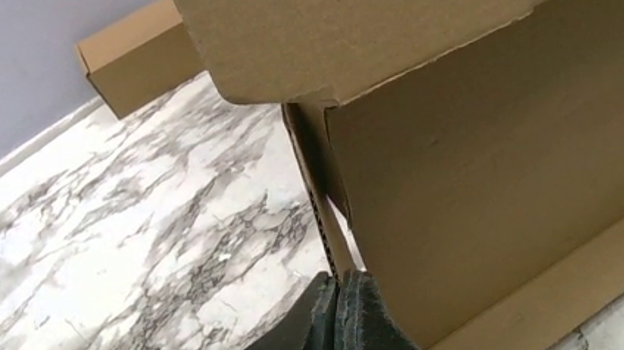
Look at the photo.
**Question:** Someone sees this photo directly on a screen. Which half, right or left, should they look at to find the cardboard @ (144,55)?
**Answer:** left

**Question:** If this photo were cut into a left photo and a right photo, which one, left or right, would the box @ (514,52) mostly fit into?
**Answer:** right

**Question:** For someone behind the camera facing the same way, is the box @ (514,52) on their left-hand side?
**Answer:** no

